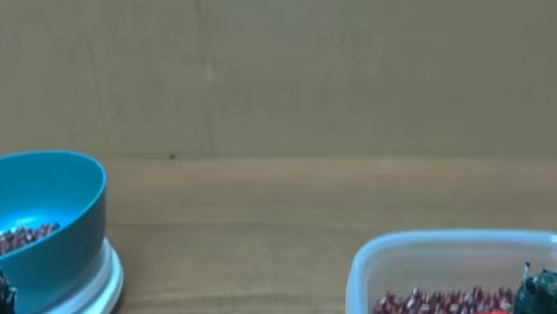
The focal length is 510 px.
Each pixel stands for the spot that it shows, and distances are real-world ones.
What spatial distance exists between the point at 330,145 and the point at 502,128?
7.84 inches

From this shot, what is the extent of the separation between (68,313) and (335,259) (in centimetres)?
21.6

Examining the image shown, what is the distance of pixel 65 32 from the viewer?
2.038ft

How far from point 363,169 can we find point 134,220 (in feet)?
0.855

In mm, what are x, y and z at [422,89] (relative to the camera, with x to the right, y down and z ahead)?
(164, -78, 587)

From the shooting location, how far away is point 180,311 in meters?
0.406

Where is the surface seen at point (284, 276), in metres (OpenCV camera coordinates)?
(0.005, 0.099, 0.437)

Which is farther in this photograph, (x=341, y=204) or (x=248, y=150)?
(x=248, y=150)

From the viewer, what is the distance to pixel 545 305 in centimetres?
8.8

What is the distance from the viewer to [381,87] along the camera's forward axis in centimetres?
59.3

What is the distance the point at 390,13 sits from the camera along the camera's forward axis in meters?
0.556

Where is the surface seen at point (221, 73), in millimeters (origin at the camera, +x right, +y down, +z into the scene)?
(-69, -102, 614)

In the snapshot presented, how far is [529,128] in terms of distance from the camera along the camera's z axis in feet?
1.935

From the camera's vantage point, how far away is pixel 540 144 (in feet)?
1.954

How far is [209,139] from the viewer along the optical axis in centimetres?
65.7

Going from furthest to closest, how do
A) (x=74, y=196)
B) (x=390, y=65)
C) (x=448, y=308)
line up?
1. (x=390, y=65)
2. (x=74, y=196)
3. (x=448, y=308)

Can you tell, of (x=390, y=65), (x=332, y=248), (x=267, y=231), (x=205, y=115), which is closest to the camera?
(x=332, y=248)

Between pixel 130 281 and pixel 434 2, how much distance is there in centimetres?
41.4

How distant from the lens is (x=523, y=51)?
55.3 cm

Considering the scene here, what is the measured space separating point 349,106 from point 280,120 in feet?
0.284

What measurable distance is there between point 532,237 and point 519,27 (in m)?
0.296

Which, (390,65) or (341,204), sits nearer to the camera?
(341,204)

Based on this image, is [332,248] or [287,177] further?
[287,177]
